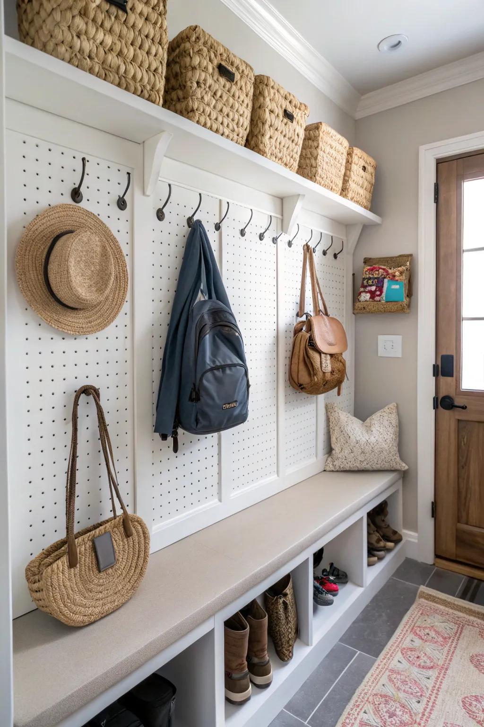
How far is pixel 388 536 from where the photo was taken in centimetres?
260

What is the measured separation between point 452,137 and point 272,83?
131 centimetres

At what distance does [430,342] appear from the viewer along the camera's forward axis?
101 inches

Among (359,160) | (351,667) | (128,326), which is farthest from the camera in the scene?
(359,160)

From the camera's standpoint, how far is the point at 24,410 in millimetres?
1229

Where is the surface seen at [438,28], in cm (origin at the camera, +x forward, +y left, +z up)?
(210, -92, 157)

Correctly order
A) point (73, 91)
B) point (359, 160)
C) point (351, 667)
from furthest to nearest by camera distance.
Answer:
point (359, 160)
point (351, 667)
point (73, 91)

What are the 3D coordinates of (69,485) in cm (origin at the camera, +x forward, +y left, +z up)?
(125, 48, -34)

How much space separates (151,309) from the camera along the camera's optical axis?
1.56 meters

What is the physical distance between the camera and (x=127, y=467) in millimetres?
1505

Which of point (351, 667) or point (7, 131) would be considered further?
point (351, 667)

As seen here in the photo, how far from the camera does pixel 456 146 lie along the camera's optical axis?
243 centimetres

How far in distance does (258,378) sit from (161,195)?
0.89 m

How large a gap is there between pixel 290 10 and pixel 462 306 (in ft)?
5.43

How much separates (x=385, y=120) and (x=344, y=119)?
0.80 feet

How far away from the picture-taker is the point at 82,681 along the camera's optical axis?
0.99m

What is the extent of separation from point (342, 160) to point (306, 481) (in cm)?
166

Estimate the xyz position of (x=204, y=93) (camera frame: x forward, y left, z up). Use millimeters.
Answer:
(1420, 119, 851)

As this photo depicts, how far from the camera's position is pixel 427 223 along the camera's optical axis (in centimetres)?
254

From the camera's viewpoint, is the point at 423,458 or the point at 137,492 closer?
the point at 137,492

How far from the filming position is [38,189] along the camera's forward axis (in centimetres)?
125

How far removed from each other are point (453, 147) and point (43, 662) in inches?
112

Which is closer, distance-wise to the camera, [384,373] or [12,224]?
[12,224]
